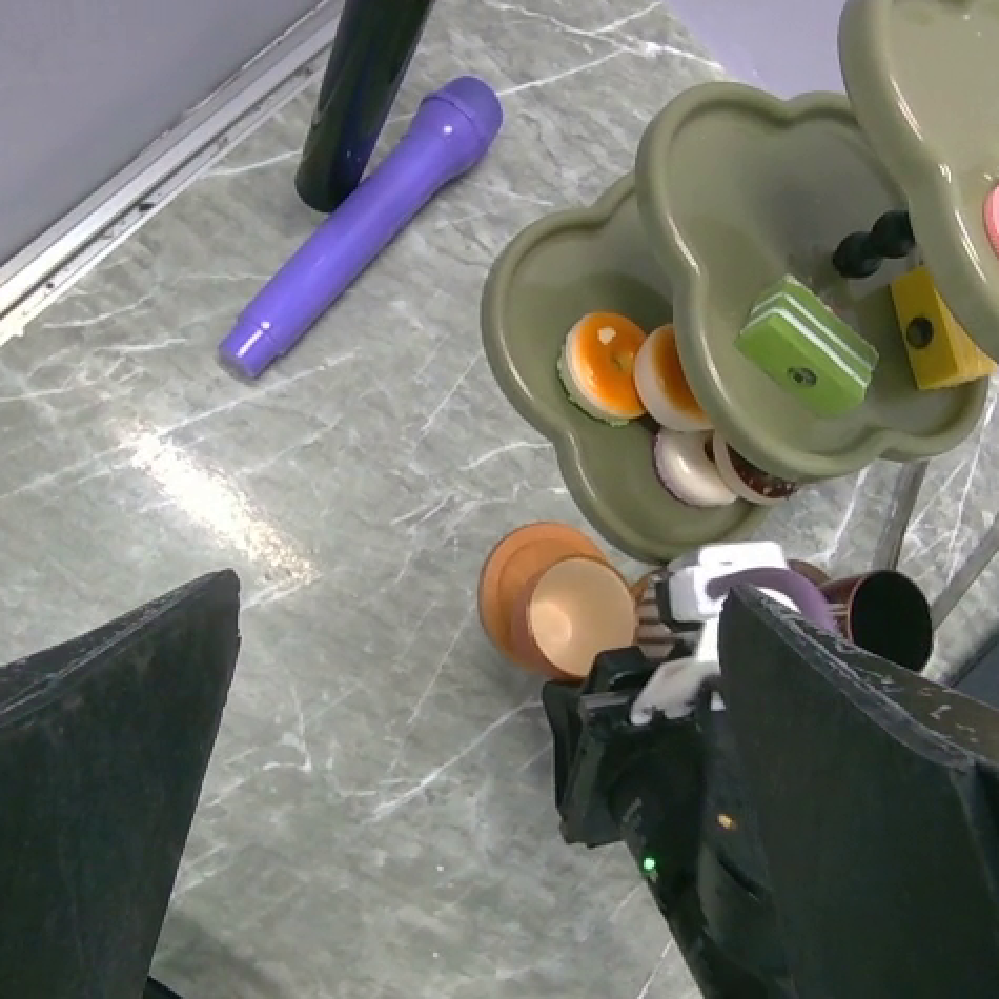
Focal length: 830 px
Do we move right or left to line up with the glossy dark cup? Compared with the jaws, the glossy dark cup is off to the right.
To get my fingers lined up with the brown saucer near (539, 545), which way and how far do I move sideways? In the left-right direction, the brown saucer near (539, 545) is displaced from the claw by 21 mm right.
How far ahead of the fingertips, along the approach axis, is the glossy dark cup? Measured along the approach axis, the fingertips are short of the glossy dark cup by 198 mm.
